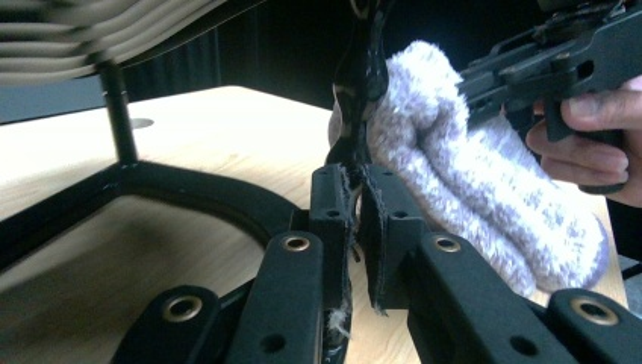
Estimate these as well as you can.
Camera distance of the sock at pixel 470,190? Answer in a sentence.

The sock at pixel 470,190 appears at a camera distance of 16.2 centimeters.

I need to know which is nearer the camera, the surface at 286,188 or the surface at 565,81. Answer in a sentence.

Out of the surface at 286,188 and the surface at 565,81, closest to the camera is the surface at 565,81.

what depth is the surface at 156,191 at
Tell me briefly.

The surface at 156,191 is at a depth of 26.8 centimeters.

